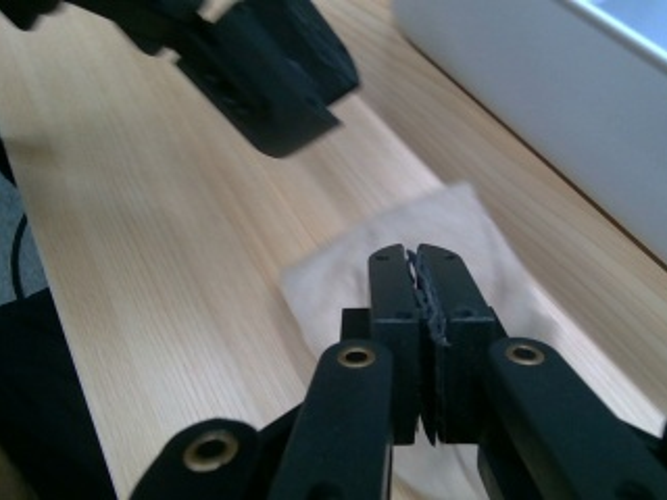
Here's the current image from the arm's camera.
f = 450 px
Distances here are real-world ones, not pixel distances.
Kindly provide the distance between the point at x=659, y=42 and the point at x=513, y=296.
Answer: 0.17 m
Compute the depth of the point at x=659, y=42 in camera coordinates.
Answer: 0.22 m
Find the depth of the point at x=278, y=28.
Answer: 0.13 m
